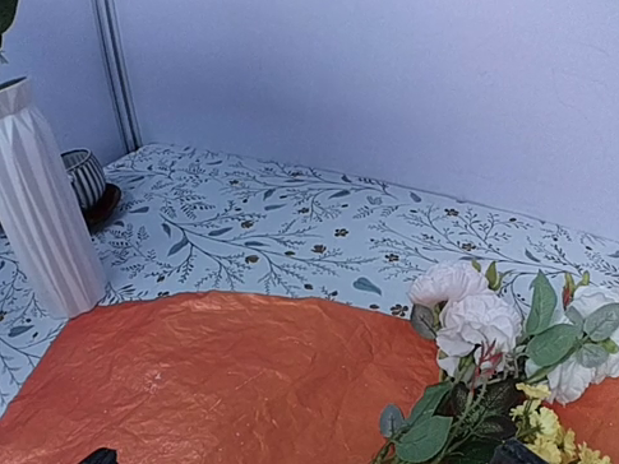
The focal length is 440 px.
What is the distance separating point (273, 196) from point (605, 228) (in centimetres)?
43.9

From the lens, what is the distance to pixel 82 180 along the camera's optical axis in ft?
1.765

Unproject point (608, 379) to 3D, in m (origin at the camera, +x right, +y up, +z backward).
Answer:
(0.250, -0.119, -0.288)

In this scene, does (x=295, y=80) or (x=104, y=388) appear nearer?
(x=104, y=388)

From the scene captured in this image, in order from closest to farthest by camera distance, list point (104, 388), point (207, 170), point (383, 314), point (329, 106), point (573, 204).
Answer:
point (104, 388)
point (383, 314)
point (573, 204)
point (329, 106)
point (207, 170)

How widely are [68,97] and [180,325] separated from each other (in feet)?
1.941

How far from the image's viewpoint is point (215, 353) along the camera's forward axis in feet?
1.073

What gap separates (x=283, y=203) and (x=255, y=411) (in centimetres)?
32.9

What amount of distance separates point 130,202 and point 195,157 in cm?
16.3

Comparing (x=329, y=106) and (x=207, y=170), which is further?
(x=207, y=170)

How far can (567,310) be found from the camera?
0.903 ft

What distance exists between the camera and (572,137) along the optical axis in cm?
43.1

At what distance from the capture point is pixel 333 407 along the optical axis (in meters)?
0.298

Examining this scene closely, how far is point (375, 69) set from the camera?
524 millimetres

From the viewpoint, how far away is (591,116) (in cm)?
40.5

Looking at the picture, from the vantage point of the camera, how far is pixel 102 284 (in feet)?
1.382

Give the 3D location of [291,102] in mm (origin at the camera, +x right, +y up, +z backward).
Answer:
(-26, 190, -617)

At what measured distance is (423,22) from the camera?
460mm

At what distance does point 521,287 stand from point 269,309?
24.9cm

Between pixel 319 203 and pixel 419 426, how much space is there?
356 millimetres

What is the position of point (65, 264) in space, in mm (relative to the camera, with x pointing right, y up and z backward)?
(-235, -29, -373)

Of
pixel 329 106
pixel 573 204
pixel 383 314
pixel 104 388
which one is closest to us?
pixel 104 388

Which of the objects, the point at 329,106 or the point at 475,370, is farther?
the point at 329,106
